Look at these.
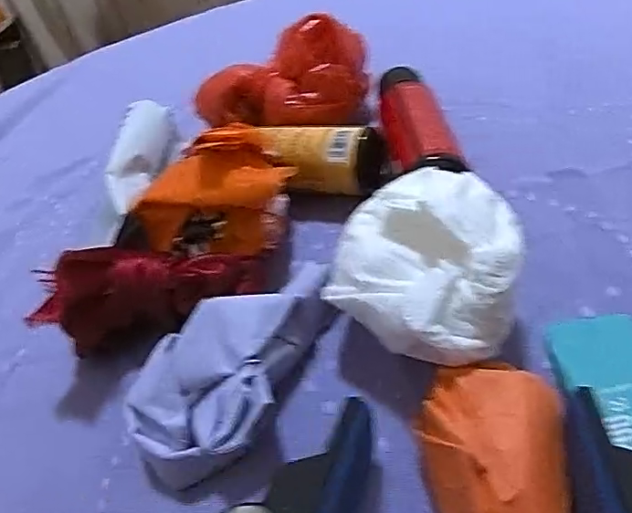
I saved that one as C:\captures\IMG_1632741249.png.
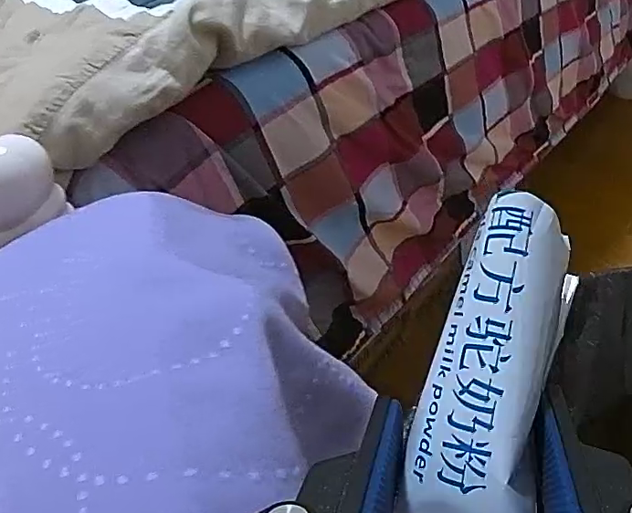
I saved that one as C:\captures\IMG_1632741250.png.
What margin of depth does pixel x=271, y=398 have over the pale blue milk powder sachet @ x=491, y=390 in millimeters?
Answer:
91mm
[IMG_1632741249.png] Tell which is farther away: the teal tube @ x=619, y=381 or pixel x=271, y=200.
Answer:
pixel x=271, y=200
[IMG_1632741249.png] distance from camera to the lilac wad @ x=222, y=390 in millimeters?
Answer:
133mm
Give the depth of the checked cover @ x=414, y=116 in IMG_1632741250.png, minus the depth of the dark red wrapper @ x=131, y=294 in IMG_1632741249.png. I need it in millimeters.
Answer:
443mm
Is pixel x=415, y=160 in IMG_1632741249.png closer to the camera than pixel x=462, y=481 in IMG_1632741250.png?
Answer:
no
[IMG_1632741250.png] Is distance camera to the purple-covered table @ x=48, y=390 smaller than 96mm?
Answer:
no
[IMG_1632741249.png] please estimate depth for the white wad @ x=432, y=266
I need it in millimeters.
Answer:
123mm
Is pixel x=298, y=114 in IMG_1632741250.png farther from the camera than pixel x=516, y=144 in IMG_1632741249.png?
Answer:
yes
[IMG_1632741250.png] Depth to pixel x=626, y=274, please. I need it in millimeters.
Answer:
262mm
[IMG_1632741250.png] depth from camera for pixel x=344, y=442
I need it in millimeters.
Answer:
247mm
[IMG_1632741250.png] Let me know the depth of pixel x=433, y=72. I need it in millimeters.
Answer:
605mm
